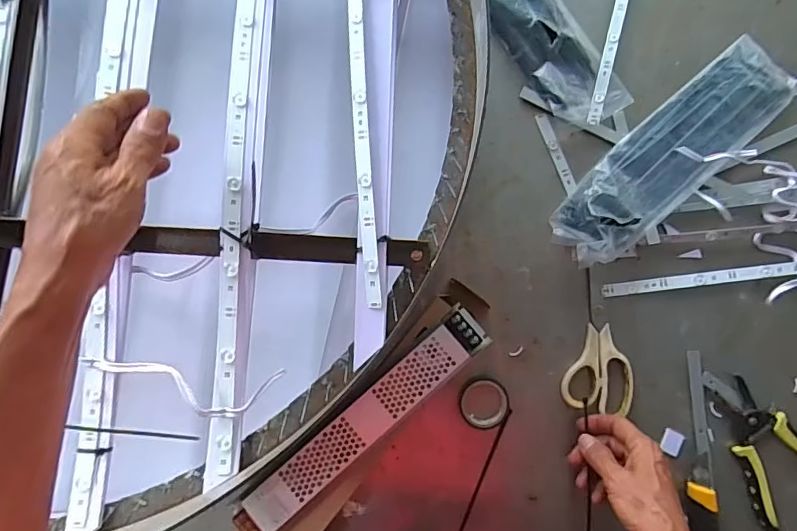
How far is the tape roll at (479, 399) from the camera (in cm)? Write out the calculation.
Edge pixels: (484, 377), (484, 429)
Real size: about 5.7 cm
Size in the image = 429 - 377 = 52 px
Focal length: about 500 px
Depth = focal length * real size / size in the image = 500 * 5.7 / 52 = 54.8 cm
